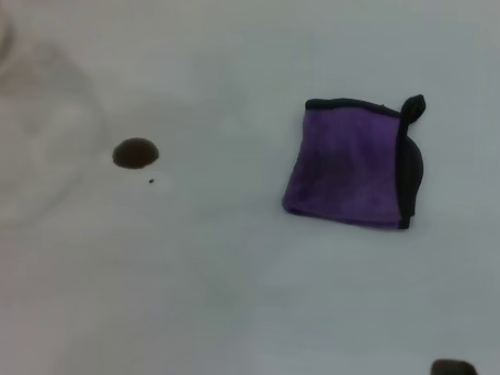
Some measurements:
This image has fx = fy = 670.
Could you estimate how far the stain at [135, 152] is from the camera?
Estimated at 59.6 cm.

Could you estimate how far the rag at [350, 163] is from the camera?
Estimated at 58.0 cm.

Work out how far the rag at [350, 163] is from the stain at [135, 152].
Close to 19.2 cm.

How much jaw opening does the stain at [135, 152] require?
It's about 4.1 cm across.

